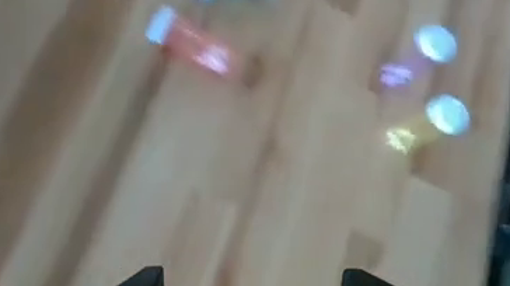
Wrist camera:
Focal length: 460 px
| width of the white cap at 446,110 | 3 cm |
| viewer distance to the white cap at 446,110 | 34 cm |
